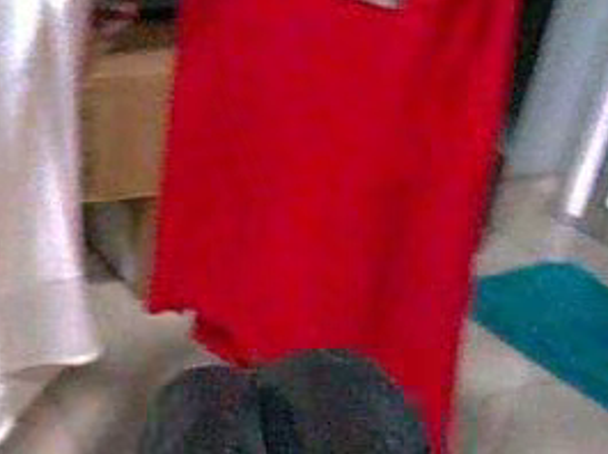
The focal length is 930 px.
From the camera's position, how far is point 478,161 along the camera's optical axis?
726mm

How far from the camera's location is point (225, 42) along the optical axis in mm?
876

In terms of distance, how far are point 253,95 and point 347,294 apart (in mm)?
203

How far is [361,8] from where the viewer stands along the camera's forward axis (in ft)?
2.519

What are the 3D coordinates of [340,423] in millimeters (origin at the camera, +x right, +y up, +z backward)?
(3, -16, -77)

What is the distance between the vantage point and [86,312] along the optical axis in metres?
0.826

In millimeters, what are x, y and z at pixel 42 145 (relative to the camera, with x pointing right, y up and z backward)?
(-214, 67, -744)

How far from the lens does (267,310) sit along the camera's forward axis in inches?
35.60

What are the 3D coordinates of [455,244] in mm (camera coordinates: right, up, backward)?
(116, -15, -749)

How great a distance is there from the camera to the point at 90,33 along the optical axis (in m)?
0.831

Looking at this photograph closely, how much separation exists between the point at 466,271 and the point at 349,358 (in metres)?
0.686

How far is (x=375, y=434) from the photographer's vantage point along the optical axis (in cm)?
7.5

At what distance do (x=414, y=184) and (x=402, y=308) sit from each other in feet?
0.360

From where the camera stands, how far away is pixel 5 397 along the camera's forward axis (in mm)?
738

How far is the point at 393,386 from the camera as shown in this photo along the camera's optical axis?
0.088 meters

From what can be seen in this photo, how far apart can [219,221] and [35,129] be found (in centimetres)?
24.3
